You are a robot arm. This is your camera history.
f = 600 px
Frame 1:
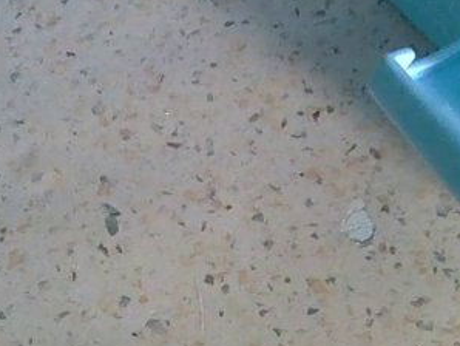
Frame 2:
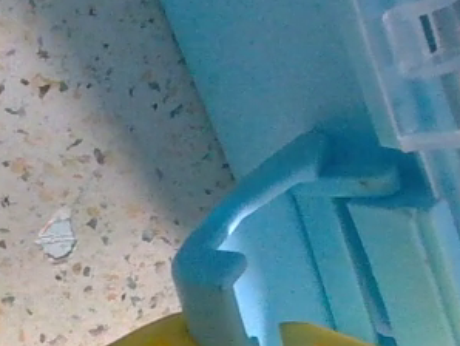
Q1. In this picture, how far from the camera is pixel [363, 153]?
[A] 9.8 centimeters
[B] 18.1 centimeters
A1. [A] 9.8 centimeters

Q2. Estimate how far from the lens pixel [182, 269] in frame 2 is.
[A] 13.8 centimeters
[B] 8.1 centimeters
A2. [B] 8.1 centimeters

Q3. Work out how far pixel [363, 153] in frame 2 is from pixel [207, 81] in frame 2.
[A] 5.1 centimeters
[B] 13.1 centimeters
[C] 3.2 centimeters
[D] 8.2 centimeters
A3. [A] 5.1 centimeters

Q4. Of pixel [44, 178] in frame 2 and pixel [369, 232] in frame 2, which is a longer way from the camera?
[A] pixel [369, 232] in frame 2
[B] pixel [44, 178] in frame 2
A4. [B] pixel [44, 178] in frame 2

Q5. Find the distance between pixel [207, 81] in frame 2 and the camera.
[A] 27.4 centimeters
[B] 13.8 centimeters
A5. [B] 13.8 centimeters

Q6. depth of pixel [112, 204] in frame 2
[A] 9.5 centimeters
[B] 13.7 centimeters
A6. [B] 13.7 centimeters

